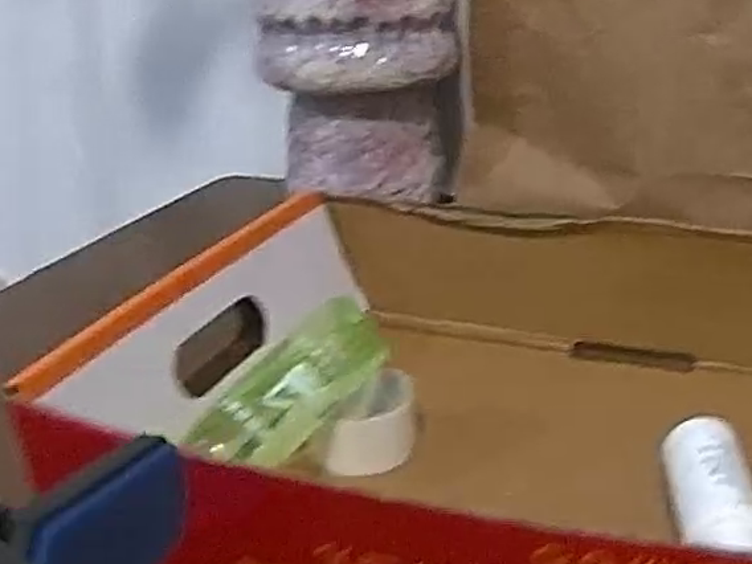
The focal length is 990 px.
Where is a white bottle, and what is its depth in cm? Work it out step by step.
Location: (715, 497)
Opposite edges: (672, 503), (751, 476)
Span in pixels = √((751 − 672)² + (503 − 476)²) = 83 px
True span ≈ 2.8 cm
Distance = focal length × true span / span in pixels = 990 × 2.8 / 83 = 33.4 cm
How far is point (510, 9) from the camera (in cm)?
61.9
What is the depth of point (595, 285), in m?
0.458
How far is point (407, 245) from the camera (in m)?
0.481
